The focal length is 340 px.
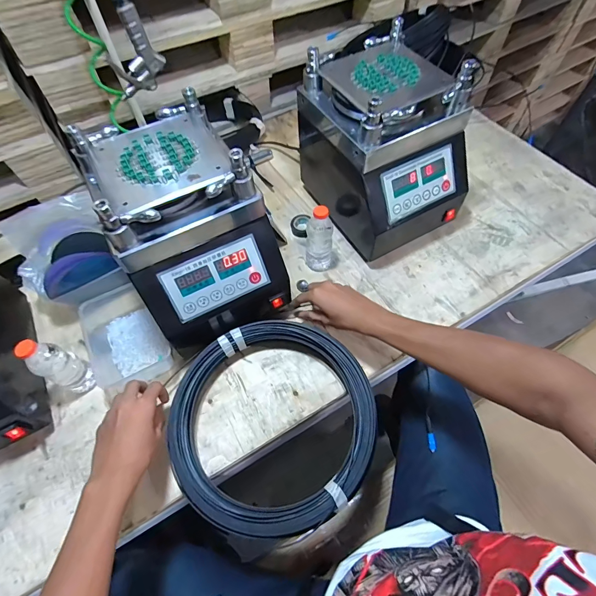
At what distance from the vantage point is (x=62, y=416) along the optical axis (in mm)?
582

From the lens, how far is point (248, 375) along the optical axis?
0.605 metres

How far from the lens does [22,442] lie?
0.556 meters

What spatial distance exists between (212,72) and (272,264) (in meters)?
0.699

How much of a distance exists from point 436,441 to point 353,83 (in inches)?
23.70

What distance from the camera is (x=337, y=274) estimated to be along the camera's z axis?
70.4cm

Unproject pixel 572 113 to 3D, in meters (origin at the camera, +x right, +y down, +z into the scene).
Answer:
(1.371, -0.924, 1.724)

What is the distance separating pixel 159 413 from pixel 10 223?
1.429 feet

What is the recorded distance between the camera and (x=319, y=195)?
80.2 centimetres

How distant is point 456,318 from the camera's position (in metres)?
0.645

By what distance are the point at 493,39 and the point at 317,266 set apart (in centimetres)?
133.0

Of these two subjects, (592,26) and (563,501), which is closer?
(563,501)

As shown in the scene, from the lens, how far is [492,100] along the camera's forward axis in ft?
5.964

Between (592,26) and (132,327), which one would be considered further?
(592,26)

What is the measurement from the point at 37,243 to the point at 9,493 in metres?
0.417

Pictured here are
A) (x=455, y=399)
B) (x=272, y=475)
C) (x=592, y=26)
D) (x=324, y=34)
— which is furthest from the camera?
(x=592, y=26)

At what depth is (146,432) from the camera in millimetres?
452

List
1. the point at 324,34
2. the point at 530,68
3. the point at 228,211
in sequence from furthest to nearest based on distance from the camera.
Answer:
the point at 530,68 → the point at 324,34 → the point at 228,211

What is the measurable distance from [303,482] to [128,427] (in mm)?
954

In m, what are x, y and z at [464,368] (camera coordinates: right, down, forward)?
(0.201, 0.085, 0.417)

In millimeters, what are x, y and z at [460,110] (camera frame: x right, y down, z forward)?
(272, -314, 576)

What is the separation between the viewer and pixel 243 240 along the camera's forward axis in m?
0.528

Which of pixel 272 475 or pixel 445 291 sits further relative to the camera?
pixel 272 475
